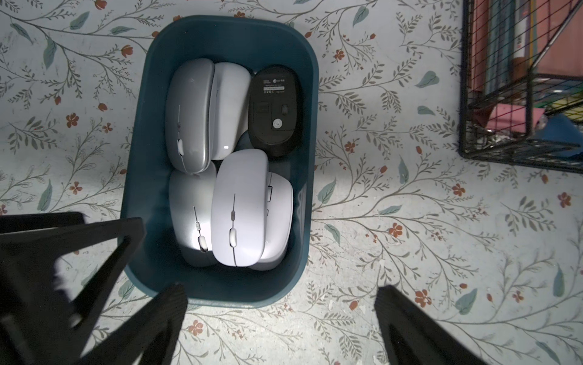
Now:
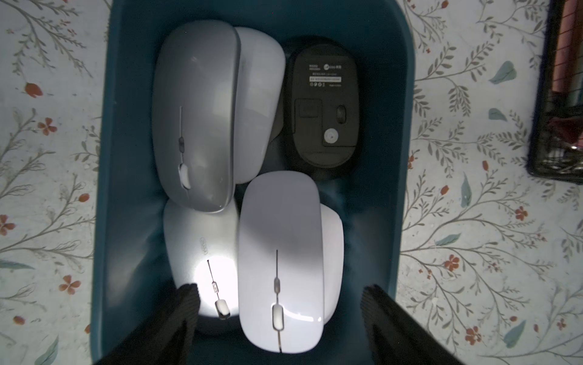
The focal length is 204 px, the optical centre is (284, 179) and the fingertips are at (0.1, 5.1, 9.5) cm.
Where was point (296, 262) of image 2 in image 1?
[247, 202]
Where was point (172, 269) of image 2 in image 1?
[172, 217]
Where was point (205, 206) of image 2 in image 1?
[192, 167]
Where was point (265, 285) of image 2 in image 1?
[226, 217]
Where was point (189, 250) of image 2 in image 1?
[183, 202]
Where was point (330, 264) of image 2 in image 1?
[277, 213]
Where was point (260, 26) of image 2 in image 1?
[236, 60]
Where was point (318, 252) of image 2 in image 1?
[261, 196]
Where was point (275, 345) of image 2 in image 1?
[231, 258]
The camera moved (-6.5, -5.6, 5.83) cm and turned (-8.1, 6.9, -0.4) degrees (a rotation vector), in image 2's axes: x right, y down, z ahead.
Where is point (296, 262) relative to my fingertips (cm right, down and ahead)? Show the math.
Same point in image 1: (247, 202)
Lens distortion: small
Corrected for the turn = (247, 202) rotated by (8.1, -6.9, 0.4) degrees = (221, 173)
Shift in y = 173 − 262 = -89 px
Pixels from centre = 173 − 179 = -6 px
Depth = (focal length × move down − pixels from centre × move ahead) ÷ shift = (204 × (-5.6) − (-6) × 5.83) ÷ (-89) = (-1142.4 − (-34.98)) ÷ (-89) = -1107.42 ÷ (-89) = 12.4 cm
Right of the camera ≈ 0.8 cm
Down from the camera ≈ 4.7 cm
Offset = (right, down, depth) − fingertips = (0.8, 4.7, 12.4) − (0.1, 5.1, 9.5) = (0.7, -0.4, 2.9) cm
Would the fingertips close on that exact spot? no
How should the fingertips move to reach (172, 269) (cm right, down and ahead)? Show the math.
Same point in image 1: (172, 217)
Lens distortion: small
Corrected for the turn = (172, 217) rotated by (8.1, -6.9, 0.4) degrees = (140, 189)
Shift in y = 189 − 269 = -80 px
Pixels from centre = 189 − 179 = 10 px
Depth = (focal length × move down − pixels from centre × move ahead) ÷ shift = (204 × (-5.6) − 10 × 5.83) ÷ (-80) = (-1142.4 − 58.3) ÷ (-80) = -1200.7 ÷ (-80) = 15.0 cm
Right of the camera ≈ -8.2 cm
Down from the camera ≈ 6.2 cm
Offset = (right, down, depth) − fingertips = (-8.2, 6.2, 15.0) − (0.1, 5.1, 9.5) = (-8.3, 1.1, 5.5) cm
Would the fingertips close on that exact spot? no
